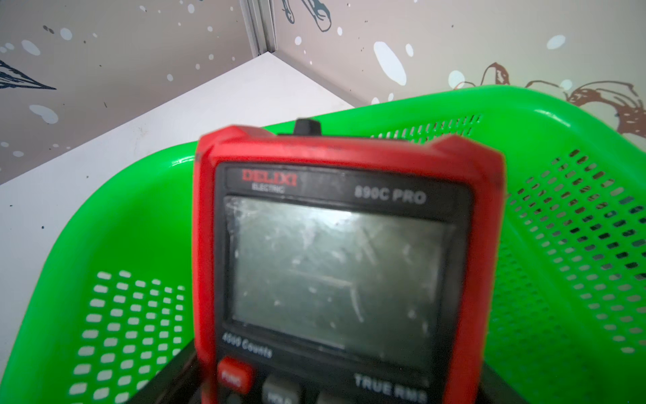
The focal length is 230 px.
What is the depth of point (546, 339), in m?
0.183
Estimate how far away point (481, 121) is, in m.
0.184
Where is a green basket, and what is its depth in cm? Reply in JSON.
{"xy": [566, 338], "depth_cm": 18.3}
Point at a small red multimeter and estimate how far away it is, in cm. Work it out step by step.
Pixel: (364, 335)
Endpoints: (193, 261), (495, 261)
Size in the image = 495 − 193 = 302 px
True size ≈ 8.0 cm
Depth = focal length × true size ÷ size in the image = 230 × 8.0 ÷ 302 = 6.1 cm
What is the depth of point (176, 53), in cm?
37.3
